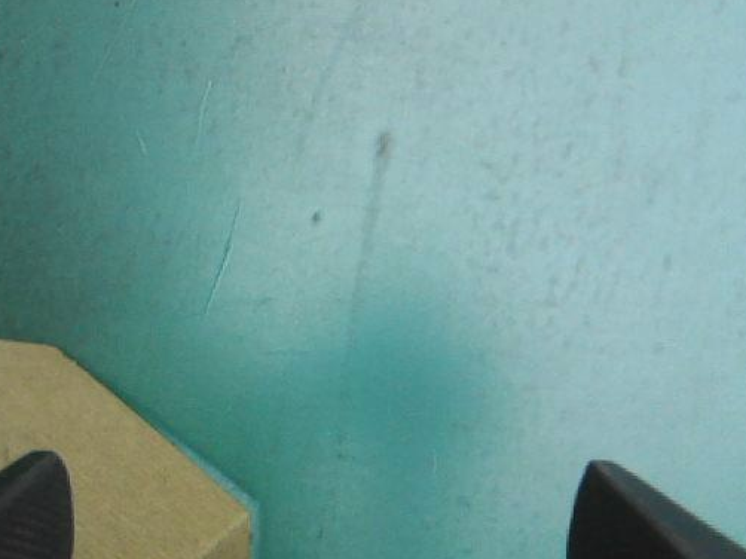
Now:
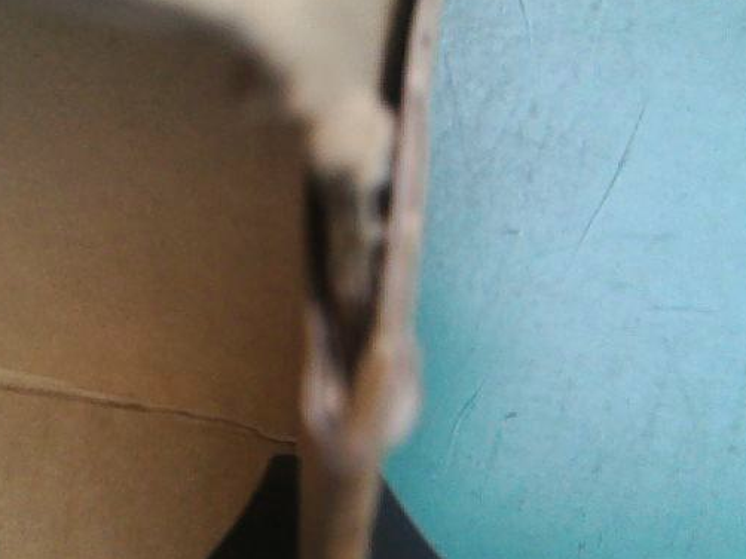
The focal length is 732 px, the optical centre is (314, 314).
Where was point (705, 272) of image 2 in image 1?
[299, 324]
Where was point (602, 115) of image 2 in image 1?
[210, 216]
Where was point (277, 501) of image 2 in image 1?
on the gripper
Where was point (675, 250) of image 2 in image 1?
[275, 310]
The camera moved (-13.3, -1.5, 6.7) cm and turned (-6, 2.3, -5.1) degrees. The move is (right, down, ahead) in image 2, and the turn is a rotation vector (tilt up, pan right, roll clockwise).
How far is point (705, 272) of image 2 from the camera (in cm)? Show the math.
Match in image 1: (299, 324)
Lens distortion: small
Without the rotation = (299, 324) rotated by (6, -2.3, 5.1) degrees = (272, 245)
Parallax in x = 272 - 705 = -433 px
Pixels from centre = 272 - 314 = -42 px
Depth = (focal length × move right - pixels from centre × move ahead) / parallax = (732 × (-13.3) - (-42) × 6.7) / (-433) = (-9735.6 - (-281.4)) / (-433) = -9454.2 / (-433) = 21.8 cm
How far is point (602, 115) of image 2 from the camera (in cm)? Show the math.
Match in image 1: (210, 216)
Lens distortion: small
Without the rotation = (210, 216) rotated by (6, -2.3, 5.1) degrees = (190, 125)
Parallax in x = 190 - 602 = -412 px
Pixels from centre = 190 - 314 = -124 px
Depth = (focal length × move right - pixels from centre × move ahead) / parallax = (732 × (-13.3) - (-124) × 6.7) / (-412) = (-9735.6 - (-830.8)) / (-412) = -8904.8 / (-412) = 21.6 cm
